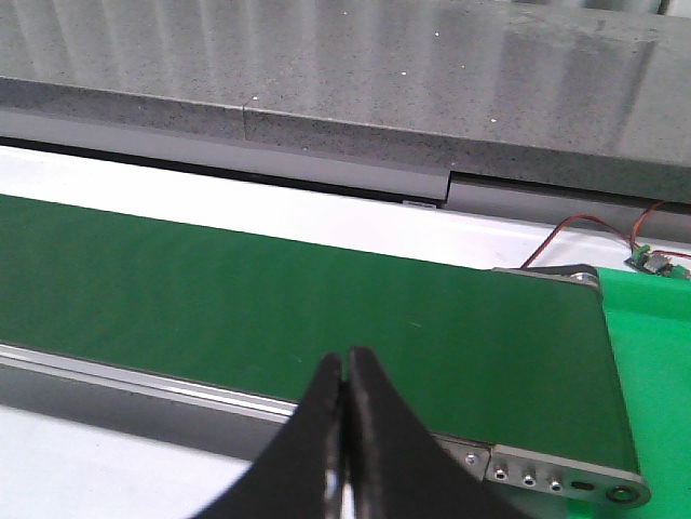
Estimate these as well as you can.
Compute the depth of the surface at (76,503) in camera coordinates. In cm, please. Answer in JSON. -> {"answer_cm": 33.0}
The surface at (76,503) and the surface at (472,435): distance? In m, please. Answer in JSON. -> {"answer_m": 0.244}
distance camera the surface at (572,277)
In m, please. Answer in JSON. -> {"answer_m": 0.403}
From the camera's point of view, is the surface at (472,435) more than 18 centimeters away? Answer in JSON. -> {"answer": true}
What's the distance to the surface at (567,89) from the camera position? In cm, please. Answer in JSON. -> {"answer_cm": 64.2}
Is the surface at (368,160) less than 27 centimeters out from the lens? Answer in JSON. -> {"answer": false}
